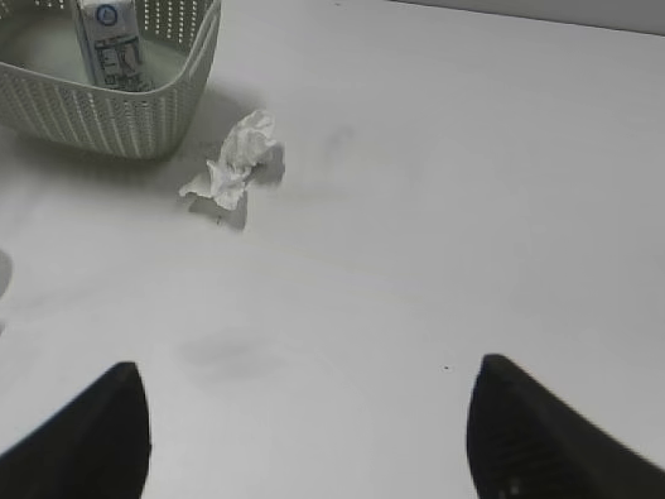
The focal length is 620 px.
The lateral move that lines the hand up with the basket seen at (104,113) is 13.2 centimeters left.
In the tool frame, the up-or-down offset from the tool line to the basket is 0.4 centimeters up.
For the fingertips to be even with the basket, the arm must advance 32.3 centimeters.
